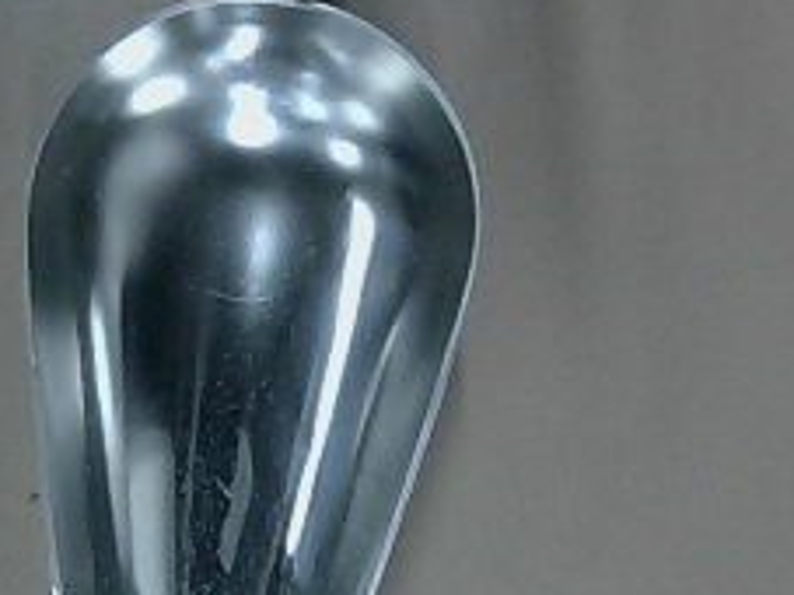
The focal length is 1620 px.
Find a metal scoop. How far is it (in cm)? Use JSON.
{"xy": [257, 190], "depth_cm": 34.1}
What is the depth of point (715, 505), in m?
0.39
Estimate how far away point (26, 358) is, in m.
0.38
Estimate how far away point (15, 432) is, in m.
0.38
